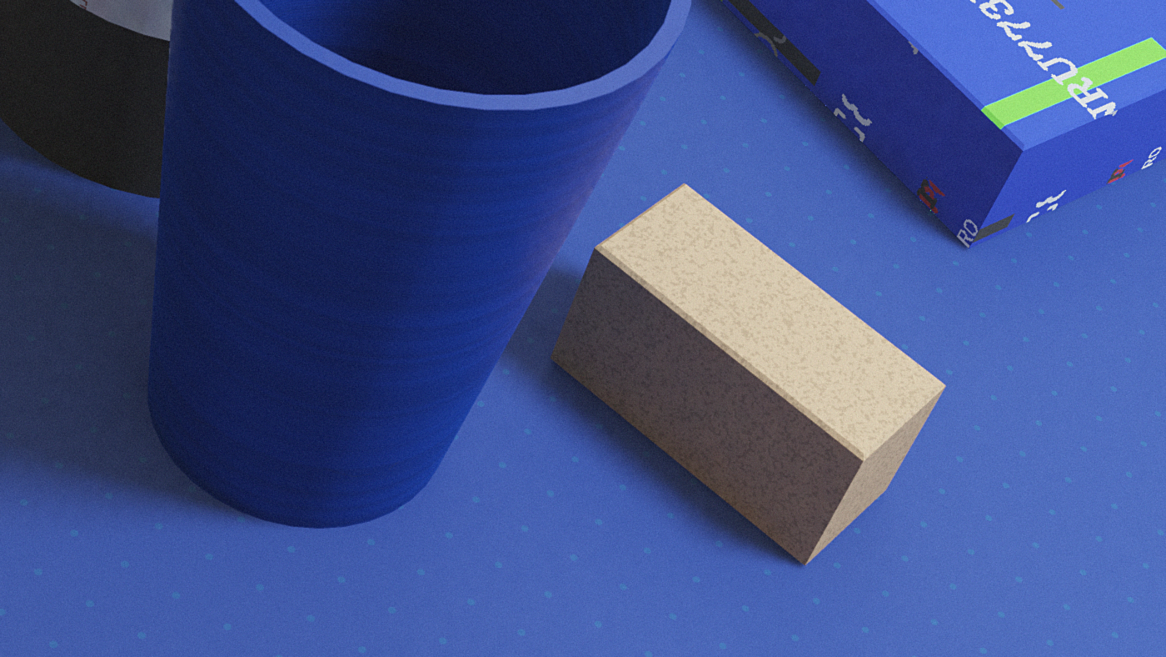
The point at (676, 512) appears at a camera distance of 18.3 inches.
The box at (744, 371) appears at a camera distance of 17.7 inches.
The point at (987, 434) appears at a camera distance of 19.7 inches.
The point at (217, 8) appears at a camera distance of 14.1 inches.
The point at (276, 199) appears at a camera distance of 14.7 inches.
The point at (547, 292) appears at a camera distance of 19.4 inches.
